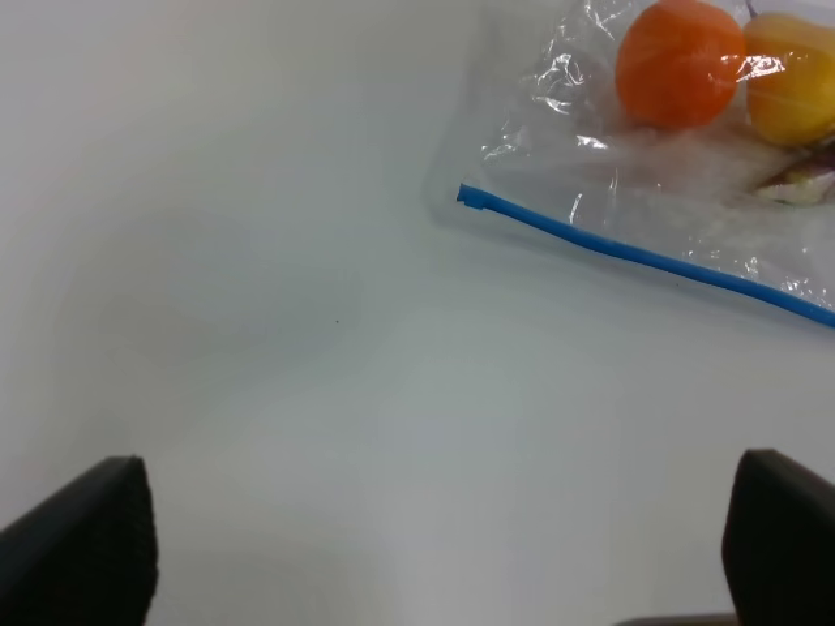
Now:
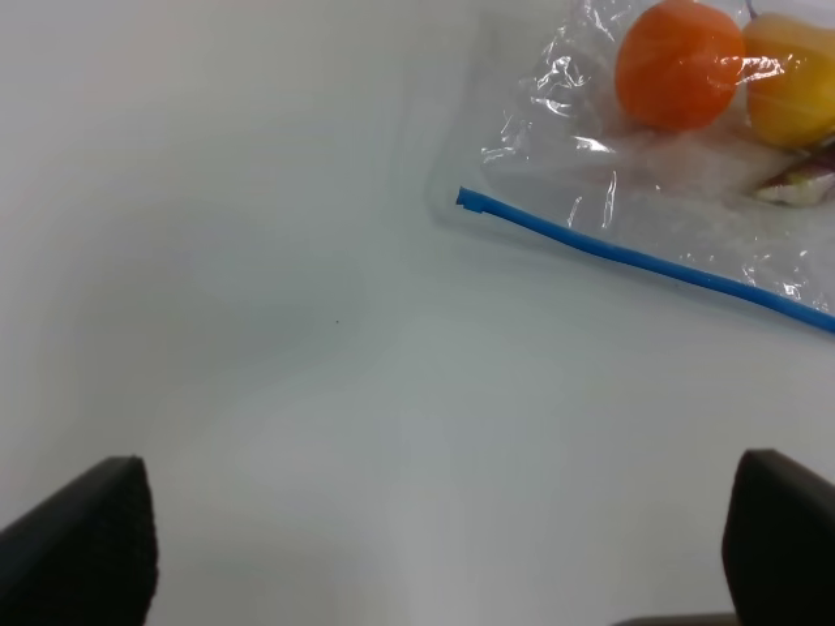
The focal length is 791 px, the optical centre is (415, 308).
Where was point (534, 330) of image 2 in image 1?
[536, 327]
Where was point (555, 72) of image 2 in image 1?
[555, 69]
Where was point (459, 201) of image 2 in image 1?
[460, 198]
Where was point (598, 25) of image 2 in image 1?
[598, 24]
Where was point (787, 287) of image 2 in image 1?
[790, 283]
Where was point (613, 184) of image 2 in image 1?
[615, 181]
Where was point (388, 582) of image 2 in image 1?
[390, 579]
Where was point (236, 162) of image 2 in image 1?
[236, 159]
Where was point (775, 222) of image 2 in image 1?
[776, 219]
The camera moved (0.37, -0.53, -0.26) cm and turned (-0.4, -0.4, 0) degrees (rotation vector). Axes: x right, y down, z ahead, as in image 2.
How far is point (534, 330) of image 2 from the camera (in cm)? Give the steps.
Same point in image 1: (536, 327)
Lens distortion: small
With the camera's turn undone = (536, 327) rotated by (0.4, 0.4, 0) degrees = (542, 321)
Disparity in y = 321 − 330 = -9 px, too small to triangulate
Depth by eye ≈ 46.6 cm
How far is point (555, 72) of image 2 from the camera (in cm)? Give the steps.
Same point in image 1: (555, 69)
Lens distortion: small
With the camera's turn undone = (555, 69) rotated by (0.4, 0.4, 0) degrees = (561, 63)
Disparity in y = 63 − 72 = -9 px, too small to triangulate
Depth by eye ≈ 57.5 cm
